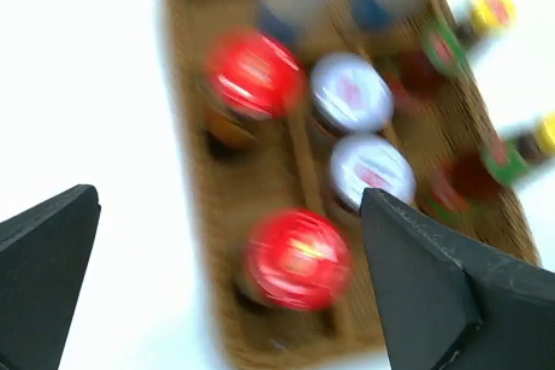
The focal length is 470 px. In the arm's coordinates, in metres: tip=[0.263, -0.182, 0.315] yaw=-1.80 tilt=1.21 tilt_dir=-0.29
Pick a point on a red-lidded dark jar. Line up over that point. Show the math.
Red-lidded dark jar: pixel (296, 260)
Spot straight below the gripper: (183, 266)
Error right in the picture ≈ 0.065 m
Error up in the picture ≈ -0.006 m
Picture right, in the arm's axes = (cos(yaw), sin(yaw)) = (cos(-1.80), sin(-1.80)) = (-0.227, -0.974)
Picture up, in the arm's axes = (-sin(yaw), cos(yaw)) = (0.974, -0.227)
Move = error right · picture right + error up · picture up = 0.065 · (-0.227, -0.974) + (-0.006) · (0.974, -0.227) = (-0.021, -0.062) m
Target = tip + move = (0.263, -0.182) + (-0.021, -0.062) = (0.242, -0.244) m
Length of the move = √((-0.021)² + (-0.062)²) = 0.065 m
Lined up before the move (within 0.02 m)? 0.065 ≥ 0.02, so no
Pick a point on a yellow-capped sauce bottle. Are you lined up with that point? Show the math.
Yellow-capped sauce bottle: pixel (482, 172)
Spot straight below the gripper: (183, 266)
Error right in the picture ≈ 0.221 m
Error up in the picture ≈ 0.065 m
Picture right, in the arm's axes = (cos(yaw), sin(yaw)) = (cos(-1.80), sin(-1.80)) = (-0.227, -0.974)
Picture up, in the arm's axes = (-sin(yaw), cos(yaw)) = (0.974, -0.227)
Move = error right · picture right + error up · picture up = 0.221 · (-0.227, -0.974) + 0.065 · (0.974, -0.227) = (0.013, -0.230) m
Target = tip + move = (0.263, -0.182) + (0.013, -0.230) = (0.276, -0.412) m
Length of the move = √(0.013² + (-0.230)²) = 0.230 m
Lined up (within 0.02 m)? 0.230 ≥ 0.02, so no
